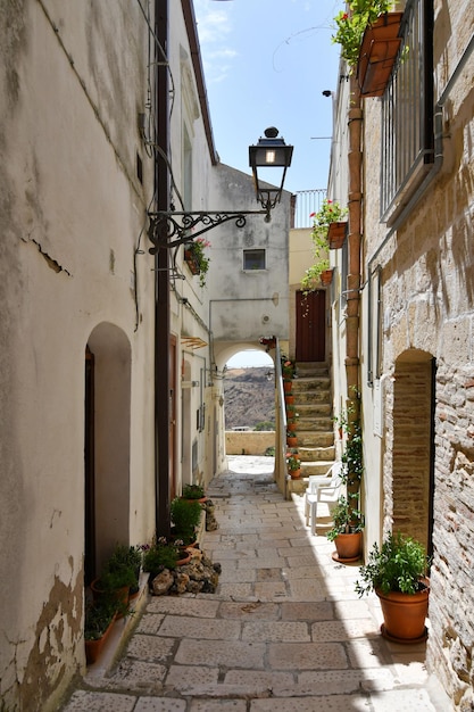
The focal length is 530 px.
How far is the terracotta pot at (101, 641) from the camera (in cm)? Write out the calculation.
Endpoints: (113, 616), (91, 665)
Physical span ≈ 33.8 cm
Apparent span = √((113 - 91)² + (665 - 616)²) = 54 px
Depth = focal length · physical span / apparent span = 530 · 33.8 / 54 = 331.7 cm
